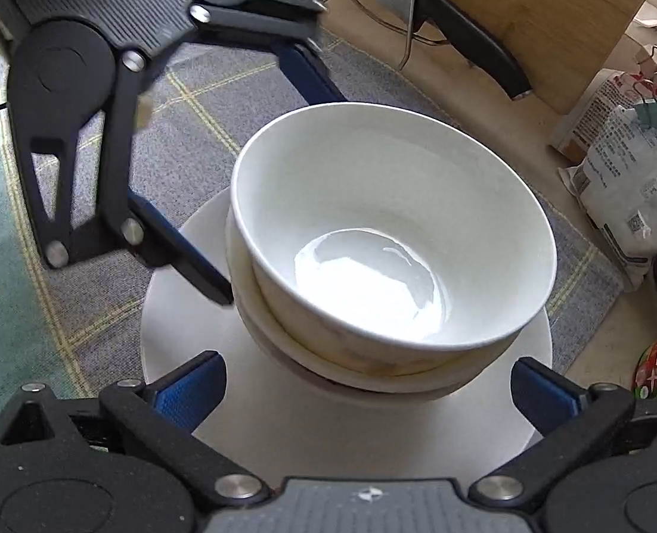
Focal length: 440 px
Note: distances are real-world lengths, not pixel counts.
Measured point to point, the point at (x=181, y=195) and the point at (x=123, y=120) are 134 mm apart.
The Euclidean distance from the point at (x=584, y=380) to the point at (x=383, y=382) measures 180 mm.
From the camera's viewpoint, the farther of the point at (x=467, y=106) and the point at (x=27, y=434) is the point at (x=467, y=106).
The point at (x=584, y=380) has a depth from the camera of 224 mm.
The depth of the point at (x=123, y=120) exceeds that of the point at (x=383, y=382) by 23 mm.
When the point at (x=181, y=195) and the point at (x=41, y=341) are compared by camera distance, the farther is the point at (x=181, y=195).
The point at (x=27, y=434) and the point at (x=41, y=341) are 167 mm apart.
